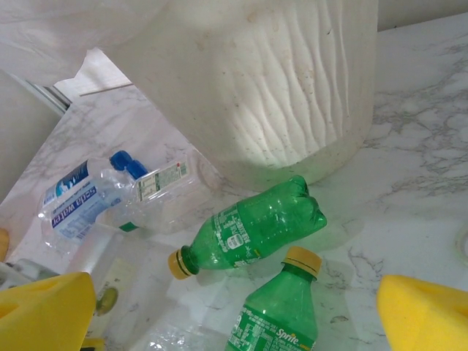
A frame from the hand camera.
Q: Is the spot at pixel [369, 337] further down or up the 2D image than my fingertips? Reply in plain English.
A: In the 2D image, the spot at pixel [369, 337] appears further down.
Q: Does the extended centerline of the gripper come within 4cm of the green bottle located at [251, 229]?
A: no
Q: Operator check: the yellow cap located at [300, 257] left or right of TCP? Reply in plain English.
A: To line up with the yellow cap located at [300, 257], the gripper must shift right.
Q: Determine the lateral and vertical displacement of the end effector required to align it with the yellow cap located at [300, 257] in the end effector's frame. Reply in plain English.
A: To line the gripper up with the yellow cap located at [300, 257] in its own frame, it should move 5.3cm to the right and 8.9cm down.
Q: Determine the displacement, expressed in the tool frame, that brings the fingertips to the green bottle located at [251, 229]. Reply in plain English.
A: The TCP reaches the green bottle located at [251, 229] after a tool-frame translation of 1.3cm to the right, 7.8cm down and 14.5cm forward.
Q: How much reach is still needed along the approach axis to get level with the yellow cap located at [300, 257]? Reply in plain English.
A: The along-axis distance from the fingertips to the yellow cap located at [300, 257] works out to 12.1cm.
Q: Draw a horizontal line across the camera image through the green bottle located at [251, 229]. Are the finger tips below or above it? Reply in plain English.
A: The finger tips appear below the green bottle located at [251, 229] in the camera image.
